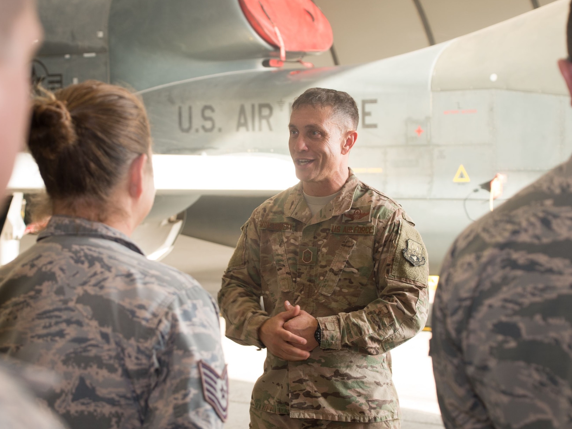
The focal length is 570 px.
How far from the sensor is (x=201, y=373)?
40.2 inches

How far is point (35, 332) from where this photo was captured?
3.46 feet

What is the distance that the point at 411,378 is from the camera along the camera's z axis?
163 inches

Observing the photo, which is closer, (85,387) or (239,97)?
(85,387)

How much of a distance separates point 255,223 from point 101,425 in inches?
48.5

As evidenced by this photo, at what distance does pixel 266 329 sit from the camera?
1.89 meters

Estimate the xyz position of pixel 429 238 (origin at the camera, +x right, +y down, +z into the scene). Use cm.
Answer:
(123, 21, 499)

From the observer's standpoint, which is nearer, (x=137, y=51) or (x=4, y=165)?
(x=4, y=165)

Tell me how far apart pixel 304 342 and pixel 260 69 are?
4.73 metres

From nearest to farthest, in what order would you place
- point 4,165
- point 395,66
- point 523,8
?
point 4,165 → point 395,66 → point 523,8

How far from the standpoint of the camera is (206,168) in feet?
17.3

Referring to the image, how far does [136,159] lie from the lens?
1183 millimetres

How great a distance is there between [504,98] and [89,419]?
166 inches

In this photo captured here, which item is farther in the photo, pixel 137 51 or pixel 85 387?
pixel 137 51

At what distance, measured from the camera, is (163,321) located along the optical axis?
1031mm

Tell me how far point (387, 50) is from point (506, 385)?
537 inches

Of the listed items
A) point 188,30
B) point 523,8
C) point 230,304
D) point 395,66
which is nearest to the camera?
point 230,304

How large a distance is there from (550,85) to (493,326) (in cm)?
393

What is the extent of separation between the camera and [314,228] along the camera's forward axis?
6.85 ft

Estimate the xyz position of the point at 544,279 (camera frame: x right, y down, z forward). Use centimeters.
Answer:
(42, 11, 94)

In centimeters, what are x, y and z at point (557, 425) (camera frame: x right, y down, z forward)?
(43, 34, 93)

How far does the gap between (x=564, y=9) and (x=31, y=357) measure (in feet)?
15.2

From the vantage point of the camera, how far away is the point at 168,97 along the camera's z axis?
6054mm
